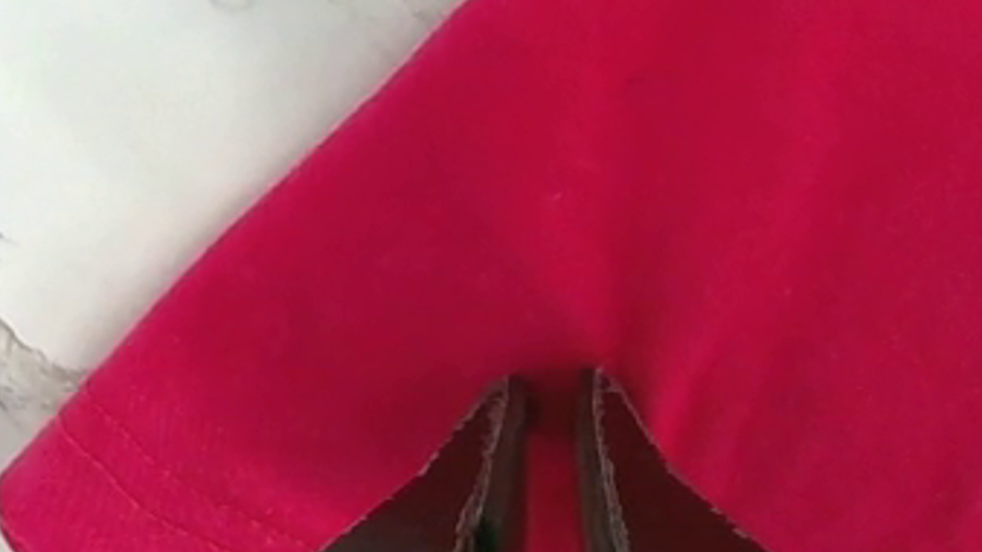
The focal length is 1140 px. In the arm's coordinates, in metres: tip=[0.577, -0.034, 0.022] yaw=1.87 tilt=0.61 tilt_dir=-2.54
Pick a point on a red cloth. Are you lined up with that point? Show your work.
Red cloth: pixel (971, 114)
Spot straight below the gripper: (553, 386)
Gap right in the picture ≈ 0.050 m
Gap up in the picture ≈ 0.038 m
Picture right, in the arm's axes = (cos(yaw), sin(yaw)) = (cos(1.87), sin(1.87)) = (-0.295, 0.956)
Picture up, in the arm's axes = (-sin(yaw), cos(yaw)) = (-0.956, -0.295)
Move = gap right · picture right + gap up · picture up = 0.050 · (-0.295, 0.956) + 0.038 · (-0.956, -0.295) = (-0.051, 0.037) m
New position = tip + move = (0.577, -0.034) + (-0.051, 0.037) = (0.526, 0.003) m
Length of the move = √((-0.051)² + 0.037²) = 0.063 m
Lined up (within 0.02 m)? 0.063 ≥ 0.02, so no
